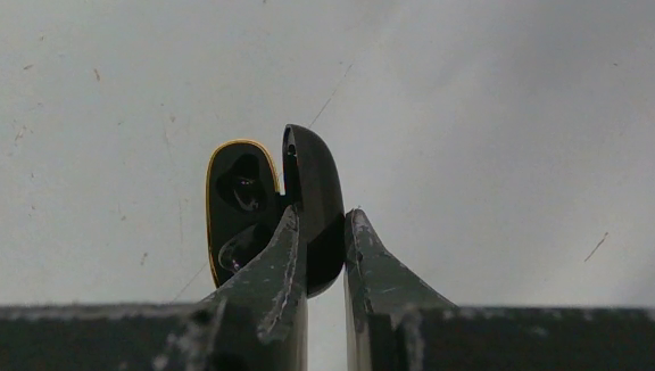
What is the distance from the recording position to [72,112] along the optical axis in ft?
0.922

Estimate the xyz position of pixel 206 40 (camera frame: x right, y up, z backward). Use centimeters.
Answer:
(-7.2, 8.7, -28.8)

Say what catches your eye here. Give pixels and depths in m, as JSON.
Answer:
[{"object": "open black charging case", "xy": [314, 194], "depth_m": 0.140}]

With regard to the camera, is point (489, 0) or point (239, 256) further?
point (489, 0)

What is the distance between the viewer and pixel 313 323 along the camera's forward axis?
0.214 ft

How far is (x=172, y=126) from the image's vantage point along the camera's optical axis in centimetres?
28.9

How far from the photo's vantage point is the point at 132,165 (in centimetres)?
28.7

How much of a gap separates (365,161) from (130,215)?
14.5 centimetres

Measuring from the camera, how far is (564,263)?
0.328m

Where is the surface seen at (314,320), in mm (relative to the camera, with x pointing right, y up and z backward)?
(-2, -18, -68)

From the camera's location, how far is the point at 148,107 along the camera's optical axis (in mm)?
286

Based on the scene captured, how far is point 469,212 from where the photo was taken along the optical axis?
317 mm

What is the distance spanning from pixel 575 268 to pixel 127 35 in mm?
322

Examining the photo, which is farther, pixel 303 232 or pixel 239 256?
pixel 239 256

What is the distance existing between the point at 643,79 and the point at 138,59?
0.330m

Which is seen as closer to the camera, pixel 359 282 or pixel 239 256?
pixel 359 282

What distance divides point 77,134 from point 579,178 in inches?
12.51

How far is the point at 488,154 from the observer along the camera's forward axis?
1.037 ft
